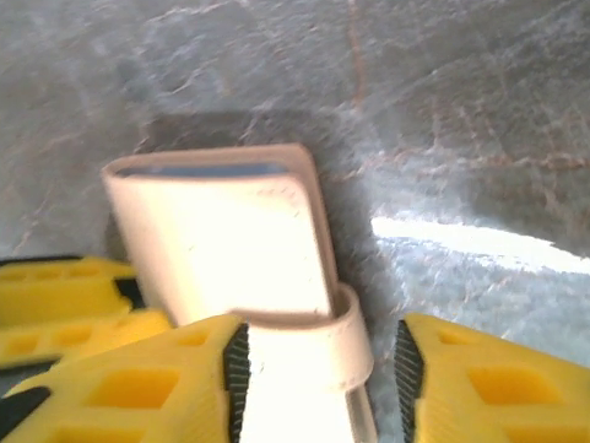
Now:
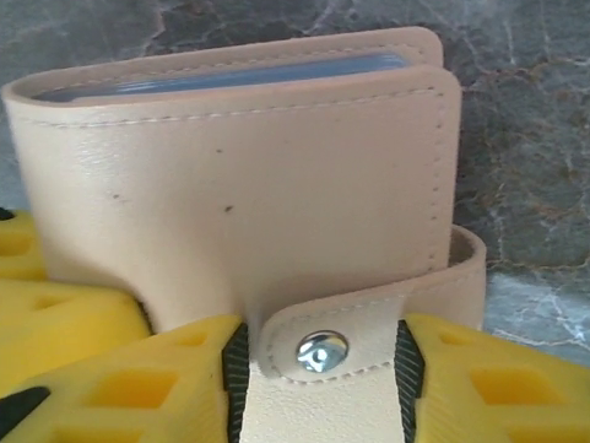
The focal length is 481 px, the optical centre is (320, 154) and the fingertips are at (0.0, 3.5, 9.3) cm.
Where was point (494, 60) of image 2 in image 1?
[369, 152]
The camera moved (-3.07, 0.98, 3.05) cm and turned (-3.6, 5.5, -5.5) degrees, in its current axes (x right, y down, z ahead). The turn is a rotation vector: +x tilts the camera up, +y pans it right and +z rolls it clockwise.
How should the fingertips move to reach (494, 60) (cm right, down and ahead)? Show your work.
In image 1: (369, 152)
Lens distortion: small
Without the rotation = (369, 152) rotated by (3.6, -5.5, 5.5) degrees = (324, 124)
Disparity in x = 324 − 494 = -170 px
Pixels from centre = 324 − 320 = 4 px
Depth = (focal length × move right − pixels from centre × move ahead) ÷ disparity = (481 × (-3.07) − 4 × 3.05) ÷ (-170) = (-1476.67 − 12.2) ÷ (-170) = -1488.87 ÷ (-170) = 8.8 cm
Right of the camera = (x − centre x) × depth ÷ focal length = (494 − 320) × 8.8 ÷ 481 = 3.2 cm
Down from the camera = (y − centre y) × depth ÷ focal length = (60 − 154) × 8.8 ÷ 481 = -1.7 cm
Offset = (right, down, depth) − fingertips = (3.2, -1.7, 8.8) − (0.0, 3.5, 9.3) = (3.2, -5.2, -0.5) cm
Would closing now pinch that exact spot? no
